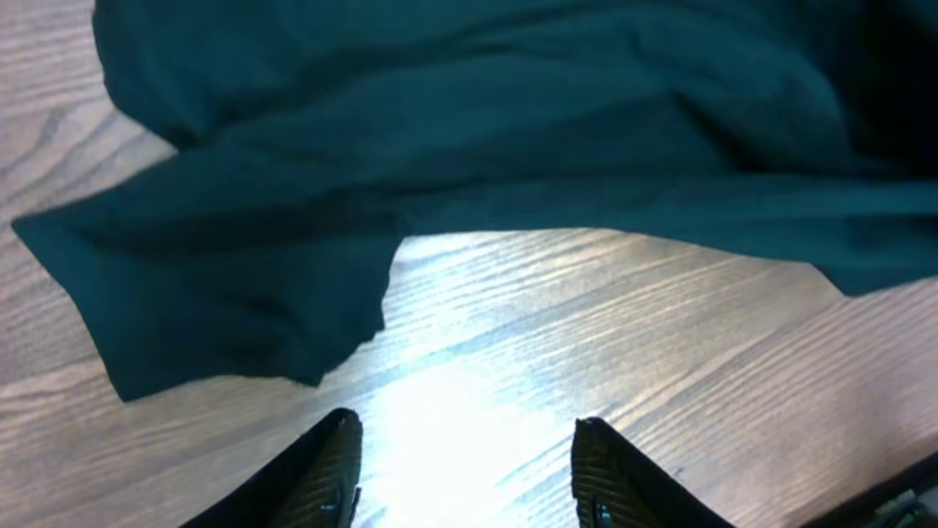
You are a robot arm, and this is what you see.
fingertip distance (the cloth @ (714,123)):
313 mm.
